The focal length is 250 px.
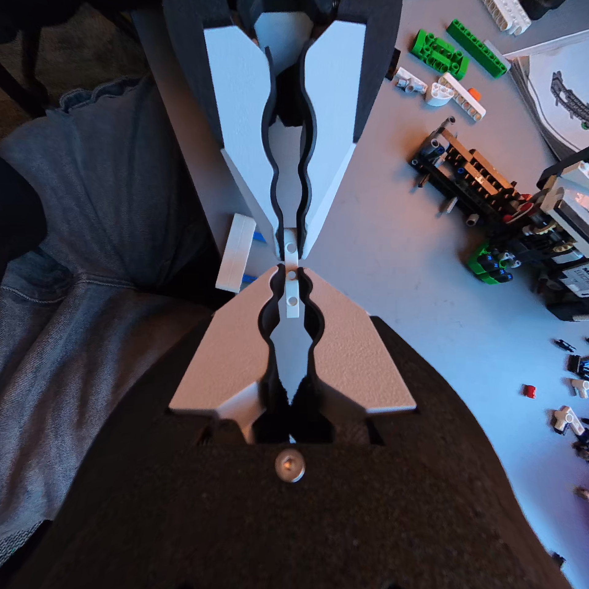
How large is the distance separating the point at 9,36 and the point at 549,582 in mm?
422

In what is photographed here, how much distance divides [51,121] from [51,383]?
27.9 centimetres

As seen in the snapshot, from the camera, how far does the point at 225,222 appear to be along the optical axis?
17.8 centimetres

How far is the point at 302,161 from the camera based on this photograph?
0.124 meters

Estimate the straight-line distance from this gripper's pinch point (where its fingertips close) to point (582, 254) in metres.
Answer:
0.206

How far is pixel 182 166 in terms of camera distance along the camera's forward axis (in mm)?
308

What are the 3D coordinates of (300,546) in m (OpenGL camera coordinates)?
(0.001, -0.041, -0.040)

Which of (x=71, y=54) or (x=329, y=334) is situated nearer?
(x=329, y=334)

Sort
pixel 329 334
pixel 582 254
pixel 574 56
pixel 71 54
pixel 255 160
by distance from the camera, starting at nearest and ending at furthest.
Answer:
pixel 329 334 < pixel 255 160 < pixel 582 254 < pixel 574 56 < pixel 71 54

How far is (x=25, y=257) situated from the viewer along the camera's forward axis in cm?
23.8

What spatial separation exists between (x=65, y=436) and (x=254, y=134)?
0.962 feet

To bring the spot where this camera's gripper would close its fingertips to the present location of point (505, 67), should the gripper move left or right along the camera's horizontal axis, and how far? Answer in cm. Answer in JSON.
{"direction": "right", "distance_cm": 21.3}

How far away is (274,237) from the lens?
0.139 meters

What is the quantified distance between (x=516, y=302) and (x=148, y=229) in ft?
1.310

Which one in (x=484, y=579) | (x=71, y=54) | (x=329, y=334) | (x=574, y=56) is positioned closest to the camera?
(x=484, y=579)

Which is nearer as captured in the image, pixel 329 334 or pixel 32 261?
pixel 329 334

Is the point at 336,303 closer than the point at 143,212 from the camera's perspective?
Yes

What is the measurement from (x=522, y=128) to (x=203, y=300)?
0.438m

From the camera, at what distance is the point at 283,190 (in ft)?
0.626

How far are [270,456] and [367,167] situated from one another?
0.222 m

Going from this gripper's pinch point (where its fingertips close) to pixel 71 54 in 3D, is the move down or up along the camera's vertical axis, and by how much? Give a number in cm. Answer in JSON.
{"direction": "up", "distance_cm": 81.5}

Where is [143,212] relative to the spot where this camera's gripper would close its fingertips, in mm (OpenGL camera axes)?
(-181, 83, -146)

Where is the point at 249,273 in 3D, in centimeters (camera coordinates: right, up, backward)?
(-3.2, 1.5, -17.8)

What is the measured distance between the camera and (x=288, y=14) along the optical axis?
0.109m

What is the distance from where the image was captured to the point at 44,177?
0.262 metres

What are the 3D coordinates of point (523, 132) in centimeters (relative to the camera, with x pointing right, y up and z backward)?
(23.5, 16.6, -25.3)

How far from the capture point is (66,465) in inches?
8.62
